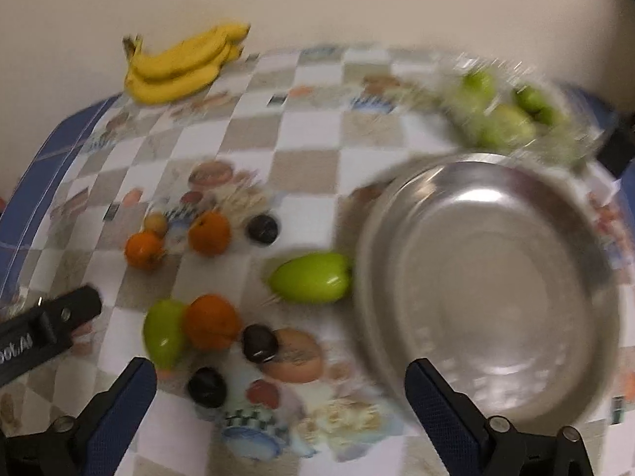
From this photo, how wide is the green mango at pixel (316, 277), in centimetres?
Around 3.3 centimetres
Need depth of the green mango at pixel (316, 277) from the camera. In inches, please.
Around 7.7 inches
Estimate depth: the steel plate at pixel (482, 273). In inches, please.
Around 7.7 inches
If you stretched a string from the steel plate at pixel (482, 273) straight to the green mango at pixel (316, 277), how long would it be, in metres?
Around 0.134 metres
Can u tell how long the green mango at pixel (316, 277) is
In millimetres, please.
Around 56 millimetres
